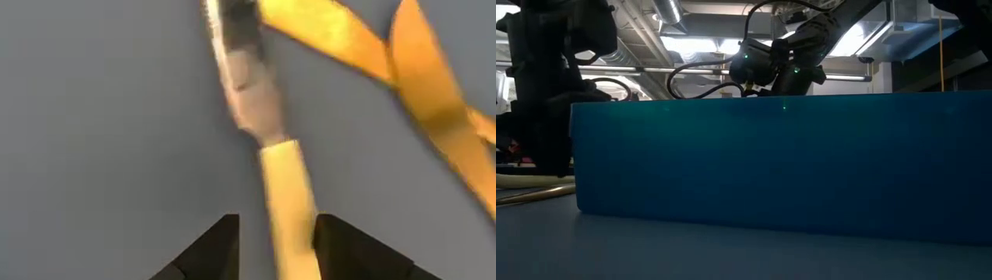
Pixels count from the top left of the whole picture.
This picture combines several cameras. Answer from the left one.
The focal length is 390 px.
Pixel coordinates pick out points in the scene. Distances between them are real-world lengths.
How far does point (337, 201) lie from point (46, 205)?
8.8 centimetres

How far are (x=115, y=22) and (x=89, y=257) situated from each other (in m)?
0.070

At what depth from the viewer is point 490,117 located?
0.398ft

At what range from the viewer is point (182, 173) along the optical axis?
0.115 meters

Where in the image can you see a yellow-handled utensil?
(288, 255)

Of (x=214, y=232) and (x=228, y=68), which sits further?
(x=228, y=68)

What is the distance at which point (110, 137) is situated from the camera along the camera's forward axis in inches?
4.39

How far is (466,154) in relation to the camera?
120 mm

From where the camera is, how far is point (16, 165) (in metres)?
0.110

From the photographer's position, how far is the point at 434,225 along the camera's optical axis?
0.125 m

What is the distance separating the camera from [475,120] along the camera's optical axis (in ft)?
0.390

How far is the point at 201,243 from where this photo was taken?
0.083 metres

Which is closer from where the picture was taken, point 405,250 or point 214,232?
point 214,232

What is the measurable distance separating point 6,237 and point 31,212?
1.1 centimetres

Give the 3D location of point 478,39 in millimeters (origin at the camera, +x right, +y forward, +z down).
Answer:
(69, 119, -30)

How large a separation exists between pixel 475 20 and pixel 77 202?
0.130 m

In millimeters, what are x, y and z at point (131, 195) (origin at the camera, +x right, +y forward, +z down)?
(-35, 114, 17)
